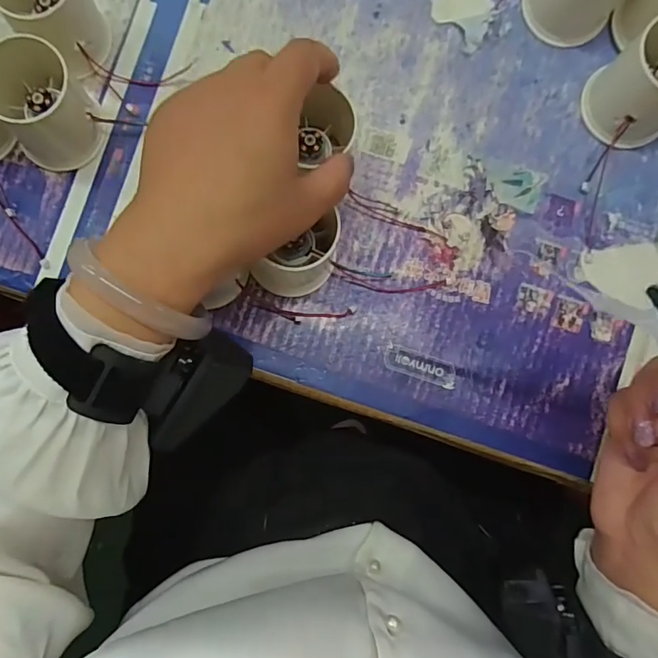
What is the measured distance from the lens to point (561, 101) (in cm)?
33.7

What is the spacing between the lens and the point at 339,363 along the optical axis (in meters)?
0.303

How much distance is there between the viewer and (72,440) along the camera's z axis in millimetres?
203

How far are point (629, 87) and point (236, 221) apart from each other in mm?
260

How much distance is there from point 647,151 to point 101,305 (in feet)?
1.150

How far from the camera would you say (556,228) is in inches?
12.82

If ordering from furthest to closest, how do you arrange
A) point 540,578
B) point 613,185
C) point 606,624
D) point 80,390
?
point 613,185
point 540,578
point 606,624
point 80,390

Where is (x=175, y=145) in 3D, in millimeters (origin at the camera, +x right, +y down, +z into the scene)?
(-68, -80, 210)

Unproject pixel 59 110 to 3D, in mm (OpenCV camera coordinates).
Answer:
(-154, -122, 267)

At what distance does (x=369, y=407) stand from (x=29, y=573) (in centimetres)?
20.8

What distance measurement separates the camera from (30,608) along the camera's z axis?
206 mm

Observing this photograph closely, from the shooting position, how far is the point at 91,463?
21.1 centimetres

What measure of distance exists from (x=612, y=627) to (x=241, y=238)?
275mm

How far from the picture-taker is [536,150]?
1.090 ft

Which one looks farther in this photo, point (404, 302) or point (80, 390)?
point (404, 302)

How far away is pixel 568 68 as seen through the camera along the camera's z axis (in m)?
0.340

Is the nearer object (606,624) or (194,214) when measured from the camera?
(194,214)

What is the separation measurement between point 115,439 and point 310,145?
0.199m

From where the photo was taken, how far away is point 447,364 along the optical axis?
0.308m

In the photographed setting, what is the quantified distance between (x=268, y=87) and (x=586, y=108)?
0.230 metres

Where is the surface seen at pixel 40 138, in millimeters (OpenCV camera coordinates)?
(-172, -112, 277)

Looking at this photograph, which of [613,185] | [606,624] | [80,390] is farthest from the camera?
[613,185]
